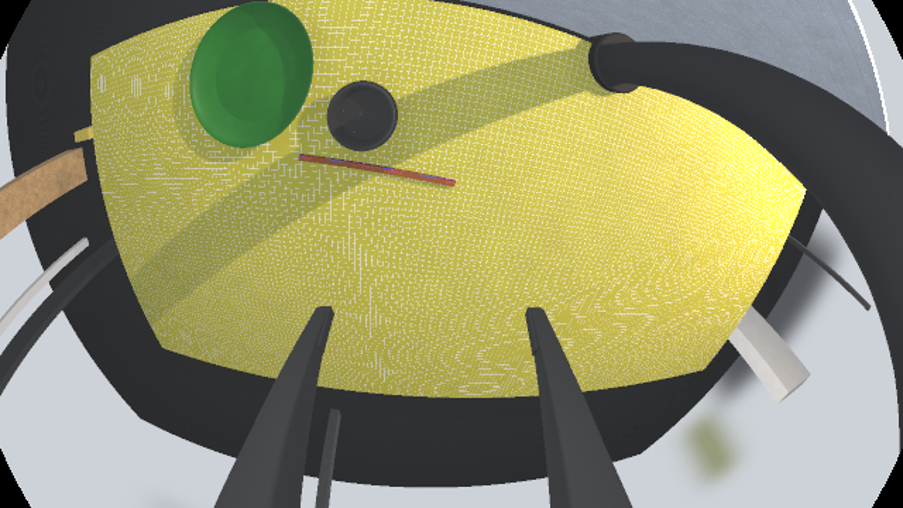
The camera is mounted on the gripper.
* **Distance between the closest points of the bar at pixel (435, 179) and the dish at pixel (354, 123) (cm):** 2.6 cm
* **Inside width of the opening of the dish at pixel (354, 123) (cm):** 8.2 cm
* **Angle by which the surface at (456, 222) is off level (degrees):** 0 degrees
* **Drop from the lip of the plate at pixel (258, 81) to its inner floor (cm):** 2.3 cm
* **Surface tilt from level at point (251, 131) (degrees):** 27 degrees
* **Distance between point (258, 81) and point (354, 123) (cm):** 15.6 cm
